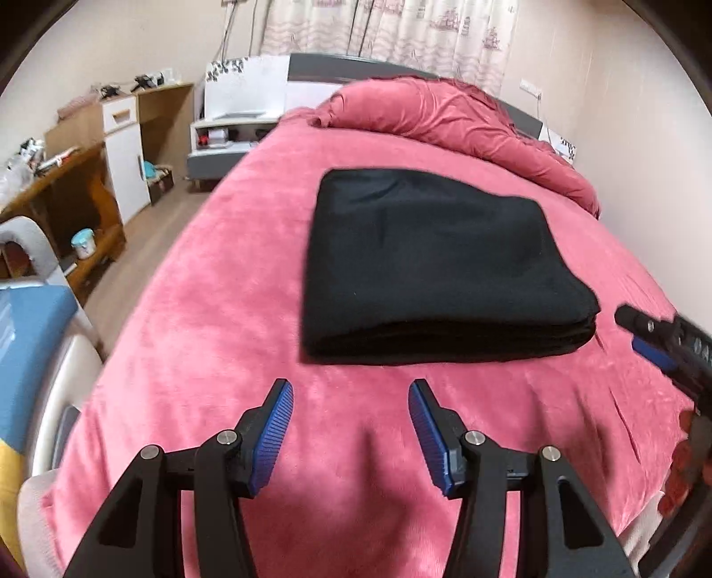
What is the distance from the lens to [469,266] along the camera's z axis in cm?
20.3

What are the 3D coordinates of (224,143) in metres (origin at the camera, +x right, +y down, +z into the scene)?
(-0.713, -0.940, 1.230)

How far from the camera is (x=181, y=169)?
4.596 ft

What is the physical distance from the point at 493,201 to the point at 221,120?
4.825 ft

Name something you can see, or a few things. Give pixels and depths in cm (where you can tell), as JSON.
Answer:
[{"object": "pink bed cover", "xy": [214, 311], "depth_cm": 21.3}, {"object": "white cabinet", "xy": [125, 155]}, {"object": "black pants", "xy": [441, 266], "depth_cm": 19.4}, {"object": "bunched pink duvet", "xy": [454, 120], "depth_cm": 76.9}]

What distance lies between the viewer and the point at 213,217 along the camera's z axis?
308 millimetres

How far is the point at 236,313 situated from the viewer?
218 mm

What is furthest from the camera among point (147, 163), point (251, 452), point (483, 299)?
point (147, 163)

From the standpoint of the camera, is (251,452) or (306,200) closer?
(251,452)

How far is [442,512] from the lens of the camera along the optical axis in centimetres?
13.7

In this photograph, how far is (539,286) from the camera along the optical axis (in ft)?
0.667

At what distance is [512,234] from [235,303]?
278mm

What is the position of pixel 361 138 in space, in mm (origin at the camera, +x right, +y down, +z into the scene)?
(30, -499, 693)

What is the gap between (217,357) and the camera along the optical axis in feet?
0.620

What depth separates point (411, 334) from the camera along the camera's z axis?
7.71 inches

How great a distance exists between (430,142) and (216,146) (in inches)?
45.17

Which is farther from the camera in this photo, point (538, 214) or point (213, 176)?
point (213, 176)

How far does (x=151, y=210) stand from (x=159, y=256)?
52.9 centimetres
